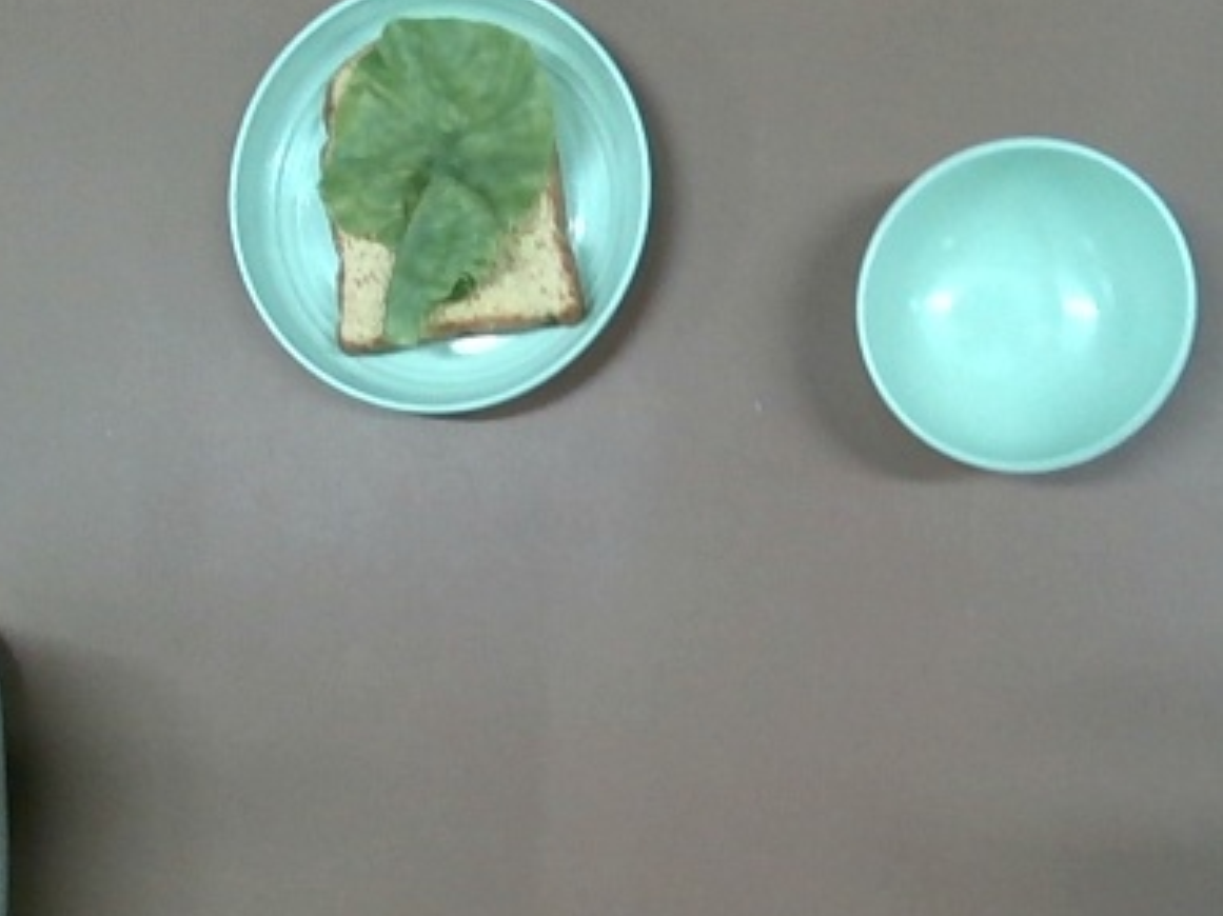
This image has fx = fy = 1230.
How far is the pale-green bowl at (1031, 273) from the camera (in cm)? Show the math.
True span ≈ 13.5 cm
Opposite edges: (857, 306), (1196, 306)
Span in pixels = 1196 − 857 = 339 px
Distance = focal length × true span / span in pixels = 1230 × 13.5 / 339 = 49.0 cm
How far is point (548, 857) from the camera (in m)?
0.59
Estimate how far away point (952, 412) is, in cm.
53.4
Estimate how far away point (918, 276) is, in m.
0.54
